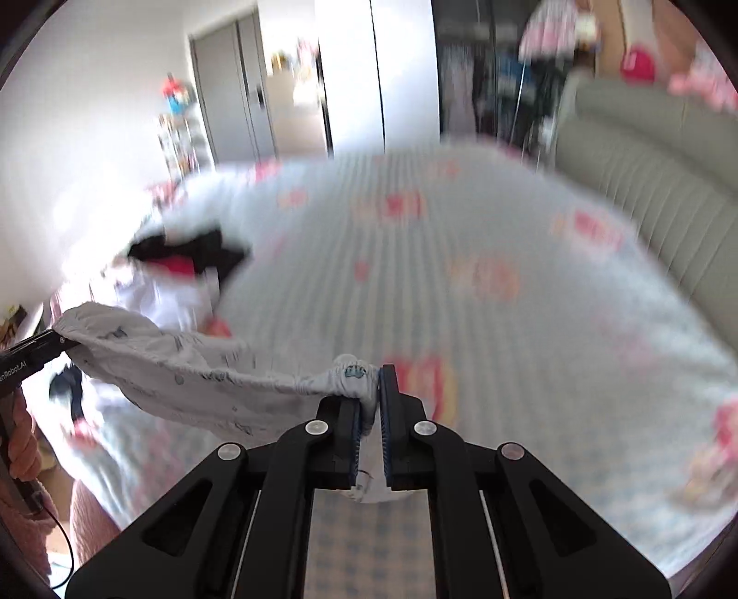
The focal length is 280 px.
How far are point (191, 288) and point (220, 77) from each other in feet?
9.402

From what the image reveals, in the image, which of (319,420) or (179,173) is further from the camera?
(179,173)

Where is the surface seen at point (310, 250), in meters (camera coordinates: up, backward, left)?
(0.115, -0.656, 0.134)

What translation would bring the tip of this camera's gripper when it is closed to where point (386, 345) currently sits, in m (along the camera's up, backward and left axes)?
(-0.035, -0.308, -0.029)

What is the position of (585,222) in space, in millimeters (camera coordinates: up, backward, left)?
(186, -518, -527)

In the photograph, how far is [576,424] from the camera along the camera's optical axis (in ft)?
0.805

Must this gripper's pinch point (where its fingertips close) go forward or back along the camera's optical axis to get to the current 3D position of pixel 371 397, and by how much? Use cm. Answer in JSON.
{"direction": "back", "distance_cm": 3.2}

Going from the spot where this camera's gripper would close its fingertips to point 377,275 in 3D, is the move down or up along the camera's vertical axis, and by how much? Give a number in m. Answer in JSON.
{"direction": "up", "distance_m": 0.083}

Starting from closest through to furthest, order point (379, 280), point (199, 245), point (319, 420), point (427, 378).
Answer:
point (319, 420), point (427, 378), point (379, 280), point (199, 245)

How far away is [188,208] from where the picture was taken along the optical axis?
1.030 meters

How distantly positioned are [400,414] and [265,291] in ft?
1.712

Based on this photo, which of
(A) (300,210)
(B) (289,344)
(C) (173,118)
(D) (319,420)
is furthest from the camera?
(C) (173,118)

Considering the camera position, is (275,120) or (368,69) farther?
(275,120)

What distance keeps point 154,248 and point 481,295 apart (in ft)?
2.861

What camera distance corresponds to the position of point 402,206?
800mm

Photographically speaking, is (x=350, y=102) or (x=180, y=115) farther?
(x=180, y=115)

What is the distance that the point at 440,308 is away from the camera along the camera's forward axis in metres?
0.481

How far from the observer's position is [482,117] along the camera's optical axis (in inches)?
62.97

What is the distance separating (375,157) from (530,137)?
88.0cm

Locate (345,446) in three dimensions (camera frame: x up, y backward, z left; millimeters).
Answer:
(-41, -72, 6)

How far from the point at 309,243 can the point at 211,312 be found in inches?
11.48

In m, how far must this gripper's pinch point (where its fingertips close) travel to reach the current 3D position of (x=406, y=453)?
0.060

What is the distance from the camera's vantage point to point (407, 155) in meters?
1.019

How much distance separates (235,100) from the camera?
2.111 m

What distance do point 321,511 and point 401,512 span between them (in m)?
0.088

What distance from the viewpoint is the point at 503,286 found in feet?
1.615

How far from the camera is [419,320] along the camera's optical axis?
1.529 feet
